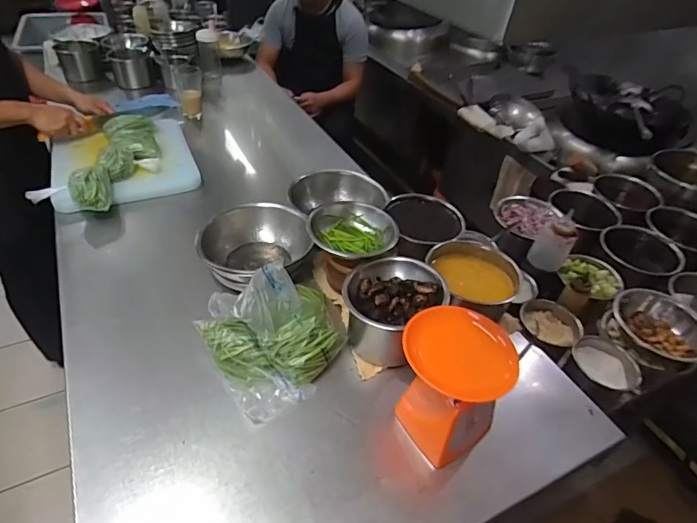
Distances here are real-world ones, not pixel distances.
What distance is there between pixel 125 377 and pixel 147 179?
0.565 metres

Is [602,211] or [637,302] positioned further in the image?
[602,211]

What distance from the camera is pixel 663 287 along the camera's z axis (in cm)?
98.5

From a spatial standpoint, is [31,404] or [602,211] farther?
[31,404]

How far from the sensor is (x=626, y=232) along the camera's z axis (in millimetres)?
1131

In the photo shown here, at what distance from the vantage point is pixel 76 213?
103.4 centimetres

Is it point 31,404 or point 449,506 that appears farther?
point 31,404

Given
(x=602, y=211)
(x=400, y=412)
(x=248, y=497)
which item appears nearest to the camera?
(x=248, y=497)

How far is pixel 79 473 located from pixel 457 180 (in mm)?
1762

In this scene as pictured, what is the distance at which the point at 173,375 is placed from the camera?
74.7cm

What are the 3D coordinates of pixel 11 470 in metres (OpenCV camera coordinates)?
(-1.039, 0.643, 1.356)

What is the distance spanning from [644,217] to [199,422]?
113.1 centimetres

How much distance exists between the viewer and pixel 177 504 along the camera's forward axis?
23.47 inches

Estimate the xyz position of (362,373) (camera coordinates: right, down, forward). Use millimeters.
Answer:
(23, 192, 772)

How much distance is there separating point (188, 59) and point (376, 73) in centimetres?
91.3

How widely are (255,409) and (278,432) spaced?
0.163ft

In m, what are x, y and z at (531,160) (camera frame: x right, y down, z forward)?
(0.622, -0.345, 1.555)

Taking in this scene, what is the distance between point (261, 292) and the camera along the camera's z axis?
0.744m

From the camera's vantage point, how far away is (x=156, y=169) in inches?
44.64

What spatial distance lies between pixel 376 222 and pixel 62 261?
0.657m

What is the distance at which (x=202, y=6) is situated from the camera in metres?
2.049

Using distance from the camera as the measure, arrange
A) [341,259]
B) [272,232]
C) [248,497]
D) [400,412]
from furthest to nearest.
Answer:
[272,232] → [341,259] → [400,412] → [248,497]

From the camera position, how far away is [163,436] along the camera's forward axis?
0.666 meters
